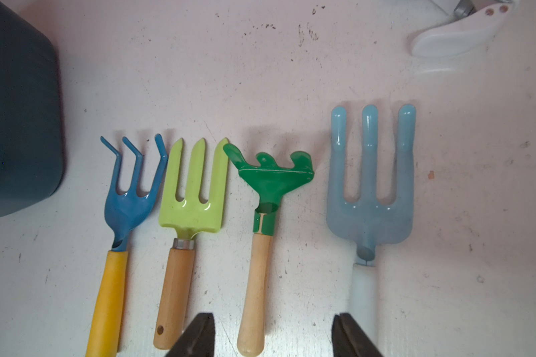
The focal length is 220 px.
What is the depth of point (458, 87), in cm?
18.2
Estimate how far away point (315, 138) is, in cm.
20.6
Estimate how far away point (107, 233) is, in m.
0.253
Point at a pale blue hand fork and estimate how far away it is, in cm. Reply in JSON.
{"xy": [367, 222], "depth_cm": 17.8}
